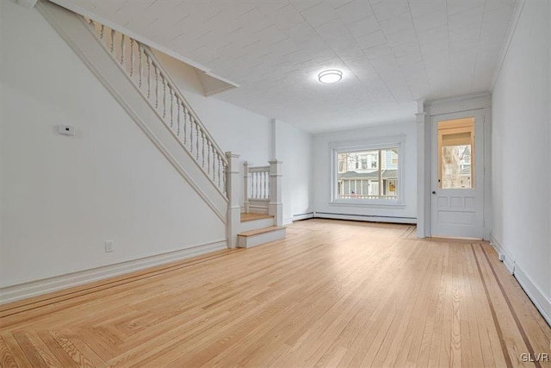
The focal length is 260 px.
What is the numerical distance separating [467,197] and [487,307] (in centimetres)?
351

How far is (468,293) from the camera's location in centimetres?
247

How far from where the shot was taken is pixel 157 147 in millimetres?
3387

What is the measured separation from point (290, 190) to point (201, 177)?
3945 mm

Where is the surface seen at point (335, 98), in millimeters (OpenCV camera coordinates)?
(1216, -1732, 5328)

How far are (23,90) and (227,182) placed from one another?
105 inches

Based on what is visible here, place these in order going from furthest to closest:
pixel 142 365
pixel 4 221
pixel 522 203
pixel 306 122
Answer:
pixel 306 122 > pixel 522 203 > pixel 4 221 > pixel 142 365

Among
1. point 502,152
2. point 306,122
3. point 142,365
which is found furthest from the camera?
point 306,122

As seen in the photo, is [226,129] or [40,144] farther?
[226,129]

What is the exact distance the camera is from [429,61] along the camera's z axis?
373cm

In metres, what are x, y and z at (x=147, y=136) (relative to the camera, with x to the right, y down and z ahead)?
(-1.60, -0.59, 3.29)

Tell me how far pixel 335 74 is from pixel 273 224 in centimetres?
302

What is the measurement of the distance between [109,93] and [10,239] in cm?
170

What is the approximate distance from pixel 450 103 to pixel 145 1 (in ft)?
17.7

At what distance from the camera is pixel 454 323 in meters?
1.91

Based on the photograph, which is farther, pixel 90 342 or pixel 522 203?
pixel 522 203

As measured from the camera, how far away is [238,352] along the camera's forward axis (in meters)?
1.58

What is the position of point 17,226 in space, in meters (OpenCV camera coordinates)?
(-2.28, 0.37, 2.32)

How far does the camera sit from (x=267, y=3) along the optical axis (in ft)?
8.55

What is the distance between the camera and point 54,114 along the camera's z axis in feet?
8.41

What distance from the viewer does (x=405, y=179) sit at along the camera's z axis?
718 centimetres

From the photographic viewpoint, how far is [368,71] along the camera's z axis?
4.09 m
